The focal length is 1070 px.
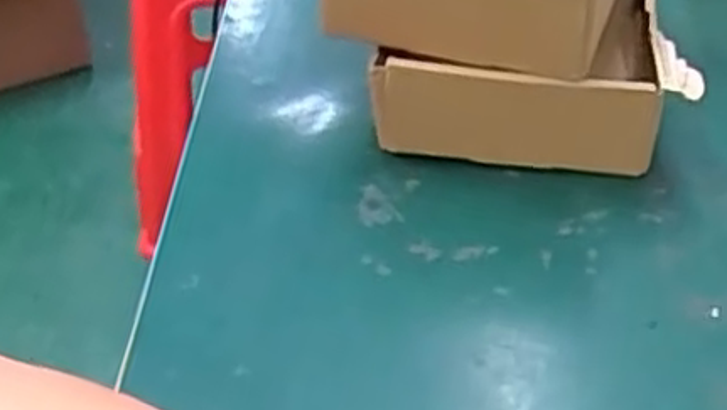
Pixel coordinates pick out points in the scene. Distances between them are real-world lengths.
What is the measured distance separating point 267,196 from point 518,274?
13.2 cm

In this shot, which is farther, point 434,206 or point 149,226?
point 149,226

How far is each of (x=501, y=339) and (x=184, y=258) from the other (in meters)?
0.150

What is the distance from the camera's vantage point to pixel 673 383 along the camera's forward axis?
1.344 feet

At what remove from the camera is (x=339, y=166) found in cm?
54.1

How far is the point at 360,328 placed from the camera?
44.4cm

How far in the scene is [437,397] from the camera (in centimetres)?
41.4

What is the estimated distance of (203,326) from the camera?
1.476 feet

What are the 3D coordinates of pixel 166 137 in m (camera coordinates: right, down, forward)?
(-0.274, -0.094, 1.533)

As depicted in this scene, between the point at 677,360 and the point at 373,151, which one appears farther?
the point at 373,151

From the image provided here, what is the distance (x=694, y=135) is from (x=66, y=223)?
1195 millimetres

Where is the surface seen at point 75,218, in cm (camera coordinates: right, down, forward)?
(-41.3, 2.0, 158.7)

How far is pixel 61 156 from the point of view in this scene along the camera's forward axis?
174.8 centimetres

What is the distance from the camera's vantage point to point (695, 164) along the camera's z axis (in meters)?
0.527

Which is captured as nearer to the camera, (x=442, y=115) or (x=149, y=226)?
(x=442, y=115)

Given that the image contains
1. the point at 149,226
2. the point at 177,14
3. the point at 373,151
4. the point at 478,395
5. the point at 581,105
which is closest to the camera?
the point at 478,395

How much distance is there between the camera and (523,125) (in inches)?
20.01

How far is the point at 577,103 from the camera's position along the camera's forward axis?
0.492 meters

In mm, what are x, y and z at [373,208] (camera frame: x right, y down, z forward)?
(5, 2, 506)

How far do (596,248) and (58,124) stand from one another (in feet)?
4.891

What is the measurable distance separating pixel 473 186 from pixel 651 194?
3.43 inches

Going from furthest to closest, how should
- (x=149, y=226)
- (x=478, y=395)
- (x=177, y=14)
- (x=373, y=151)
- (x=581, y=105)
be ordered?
(x=149, y=226) → (x=177, y=14) → (x=373, y=151) → (x=581, y=105) → (x=478, y=395)

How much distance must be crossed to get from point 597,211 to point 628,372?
0.104 m
